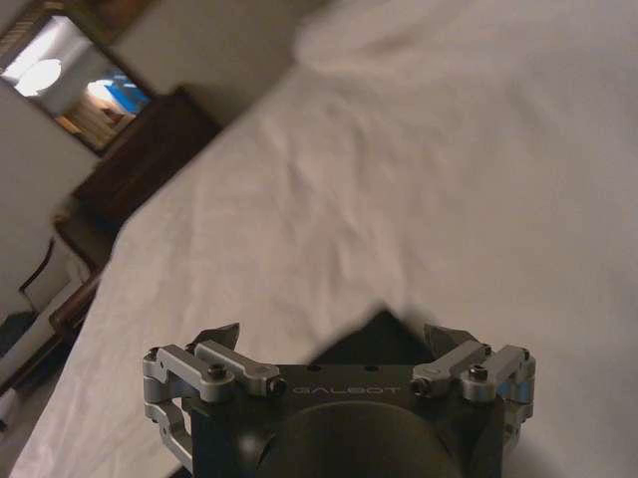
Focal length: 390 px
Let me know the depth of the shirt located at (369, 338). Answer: 35.6 centimeters
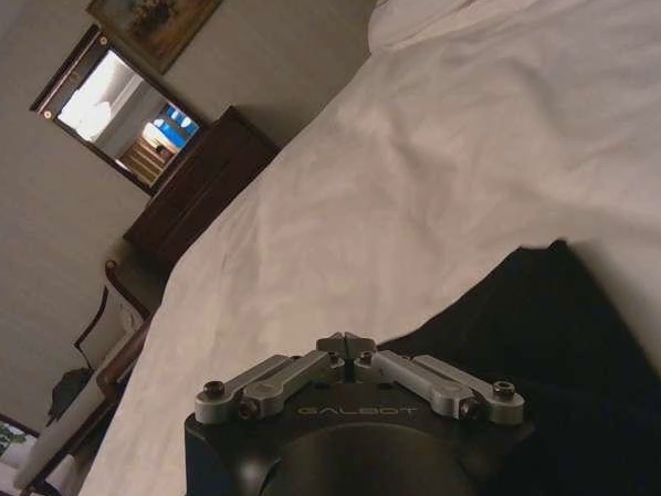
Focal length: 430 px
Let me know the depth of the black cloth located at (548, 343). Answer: 21.7 centimeters
